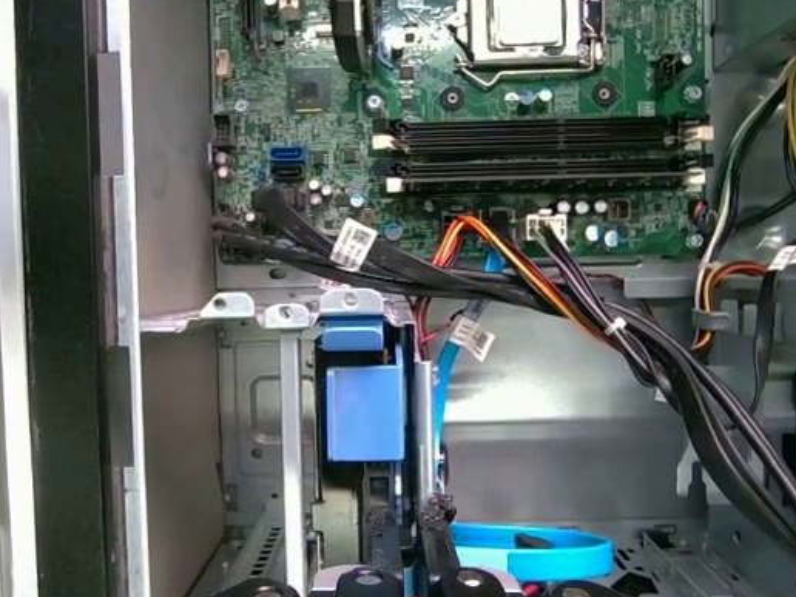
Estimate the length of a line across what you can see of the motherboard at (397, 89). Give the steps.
Real span ~ 24.4 cm
Edges: (213, 89), (704, 89)
Span in pixels = 704 - 213 = 491 px
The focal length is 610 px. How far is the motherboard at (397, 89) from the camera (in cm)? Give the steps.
Distance from the camera = focal length * real span / span in pixels = 610 * 24.4 / 491 = 30.3 cm
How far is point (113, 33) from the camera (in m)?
0.16
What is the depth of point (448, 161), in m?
0.30
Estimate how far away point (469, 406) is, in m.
0.33
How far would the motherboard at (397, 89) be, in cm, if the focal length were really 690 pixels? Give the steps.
Distance from the camera = focal length * real span / span in pixels = 690 * 24.4 / 491 = 34.3 cm
